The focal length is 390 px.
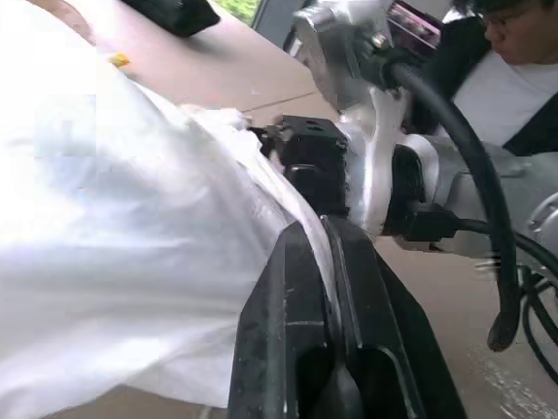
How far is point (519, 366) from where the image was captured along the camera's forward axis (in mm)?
275

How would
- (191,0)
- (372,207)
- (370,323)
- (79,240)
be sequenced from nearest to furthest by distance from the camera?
(370,323), (79,240), (372,207), (191,0)

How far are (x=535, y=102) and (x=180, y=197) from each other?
847mm

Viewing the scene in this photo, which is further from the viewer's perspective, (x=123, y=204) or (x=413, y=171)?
(x=413, y=171)

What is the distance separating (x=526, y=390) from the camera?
0.851ft

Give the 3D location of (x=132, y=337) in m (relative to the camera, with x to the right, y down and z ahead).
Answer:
(-0.034, 0.030, 0.090)

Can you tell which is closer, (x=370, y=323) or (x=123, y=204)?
(x=370, y=323)

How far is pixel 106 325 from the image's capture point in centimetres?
9.0

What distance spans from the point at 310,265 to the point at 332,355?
0.054 feet

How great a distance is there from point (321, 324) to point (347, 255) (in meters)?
0.02

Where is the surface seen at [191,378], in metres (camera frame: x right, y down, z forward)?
(-0.021, 0.041, 0.093)

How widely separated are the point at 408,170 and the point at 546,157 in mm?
82

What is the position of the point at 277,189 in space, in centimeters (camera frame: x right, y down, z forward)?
(0.0, -0.5, 9.7)

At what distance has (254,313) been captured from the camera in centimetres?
6.5

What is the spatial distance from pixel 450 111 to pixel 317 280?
67 millimetres

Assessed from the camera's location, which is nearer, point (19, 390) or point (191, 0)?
point (19, 390)

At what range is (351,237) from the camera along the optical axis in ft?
0.25

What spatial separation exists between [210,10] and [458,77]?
1.974ft

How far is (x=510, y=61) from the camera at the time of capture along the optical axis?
0.74 meters

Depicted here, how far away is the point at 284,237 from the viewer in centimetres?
7.8

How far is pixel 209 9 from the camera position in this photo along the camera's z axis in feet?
1.59

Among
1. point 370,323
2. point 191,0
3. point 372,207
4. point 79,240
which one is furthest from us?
point 191,0

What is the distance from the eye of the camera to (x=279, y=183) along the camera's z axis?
0.318 feet
